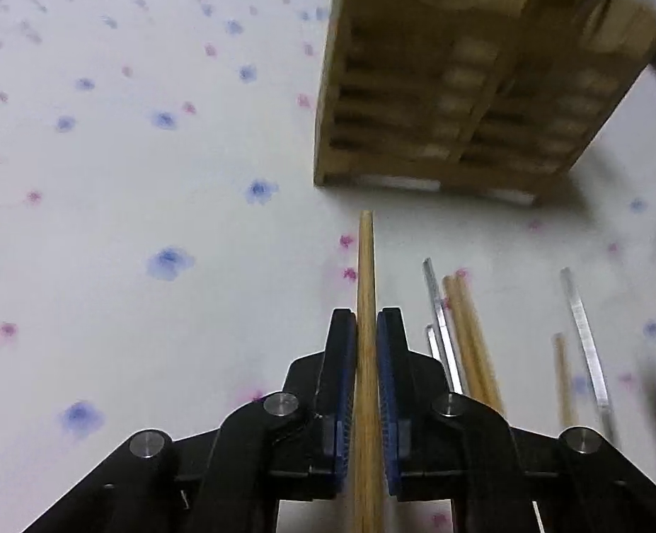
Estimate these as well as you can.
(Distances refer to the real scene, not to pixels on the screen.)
From the spot at pixel (x=35, y=131) to the spot at pixel (x=590, y=288) it is 34.0 cm.
The spot at pixel (x=335, y=456) lies at a distance from the spot at pixel (x=147, y=173) of about 18.5 cm.
The depth of the spot at pixel (x=494, y=214) is 23.3 cm.
From the lens, the spot at pixel (x=35, y=131) is about 21.2 cm away.
Comparing the spot at pixel (x=136, y=488) with the spot at pixel (x=557, y=299), the object at greater depth is the spot at pixel (x=557, y=299).
The scene depth at the spot at pixel (x=590, y=288) is 21.7 cm.
